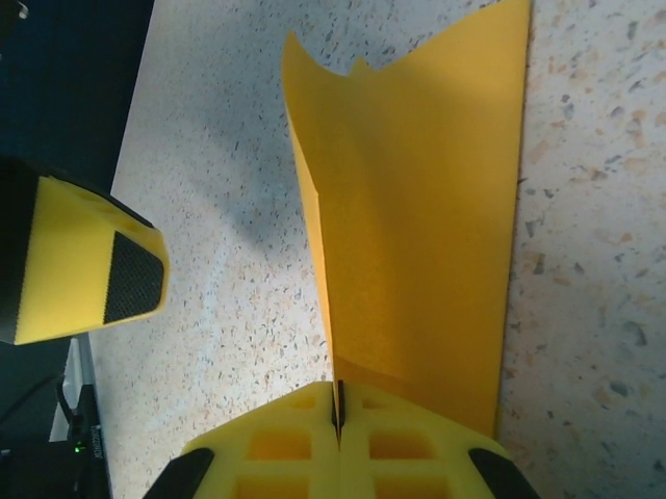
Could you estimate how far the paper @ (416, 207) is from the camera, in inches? about 4.5 inches
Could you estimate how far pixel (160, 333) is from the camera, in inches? about 11.4 inches
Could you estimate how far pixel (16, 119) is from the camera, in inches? about 19.7 inches
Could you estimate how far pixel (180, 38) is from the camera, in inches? about 14.7 inches
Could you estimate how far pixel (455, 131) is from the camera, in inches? about 4.2 inches
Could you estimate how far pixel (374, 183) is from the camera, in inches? about 4.9 inches
